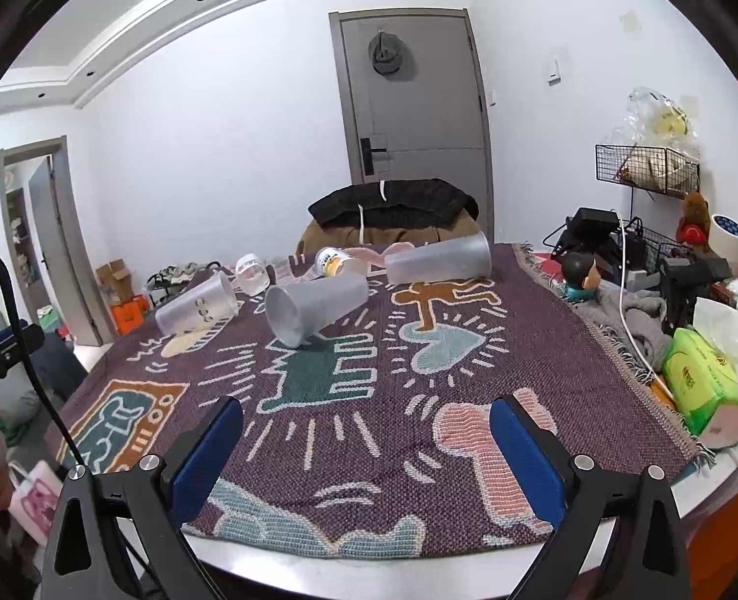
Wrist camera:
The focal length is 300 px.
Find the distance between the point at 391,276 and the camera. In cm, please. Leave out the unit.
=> 53.8
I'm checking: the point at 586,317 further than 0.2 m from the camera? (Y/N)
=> Y
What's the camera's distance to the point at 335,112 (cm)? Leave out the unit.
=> 157.2
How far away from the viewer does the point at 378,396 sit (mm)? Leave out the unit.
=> 293
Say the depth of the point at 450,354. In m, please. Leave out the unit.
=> 0.342
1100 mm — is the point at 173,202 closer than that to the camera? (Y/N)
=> N
